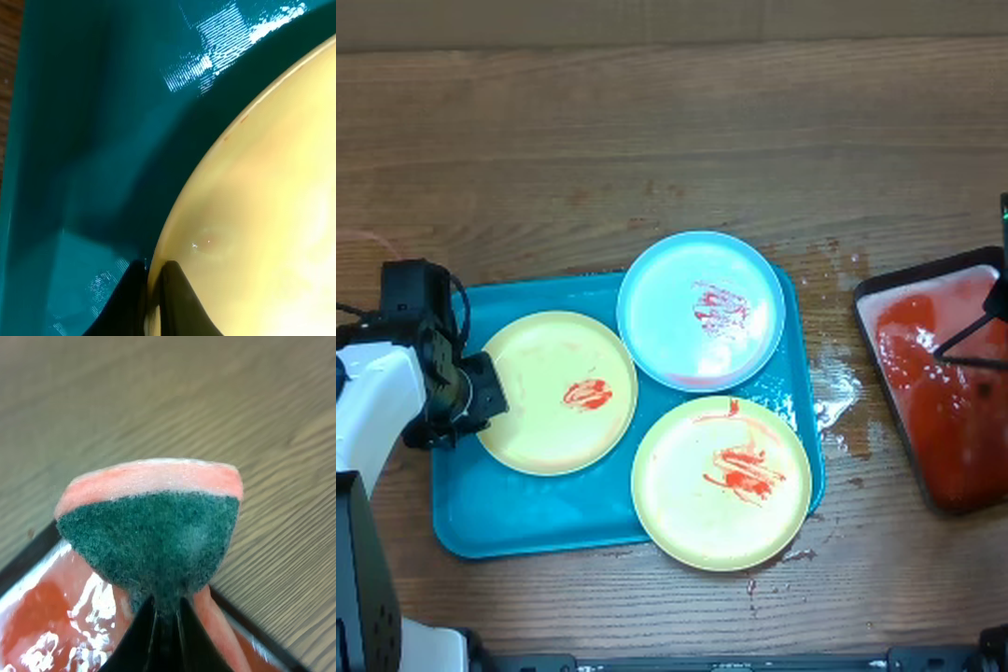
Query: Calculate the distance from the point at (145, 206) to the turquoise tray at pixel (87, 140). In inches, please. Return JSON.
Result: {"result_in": 1.1}
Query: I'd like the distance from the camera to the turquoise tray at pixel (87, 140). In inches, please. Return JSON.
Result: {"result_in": 3.4}
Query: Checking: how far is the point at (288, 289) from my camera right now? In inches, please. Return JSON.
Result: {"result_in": 4.2}
